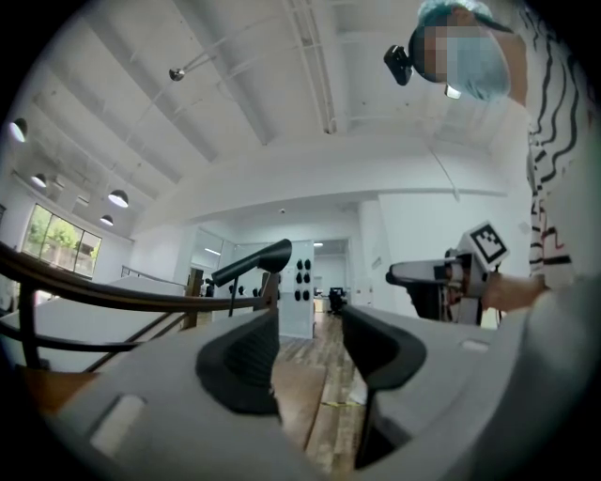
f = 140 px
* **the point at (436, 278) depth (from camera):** 147 mm
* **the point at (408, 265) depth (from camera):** 177 mm
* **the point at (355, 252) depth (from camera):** 3392 mm
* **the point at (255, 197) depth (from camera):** 1937 mm
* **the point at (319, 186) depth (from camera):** 1719 mm
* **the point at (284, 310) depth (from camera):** 3254 mm
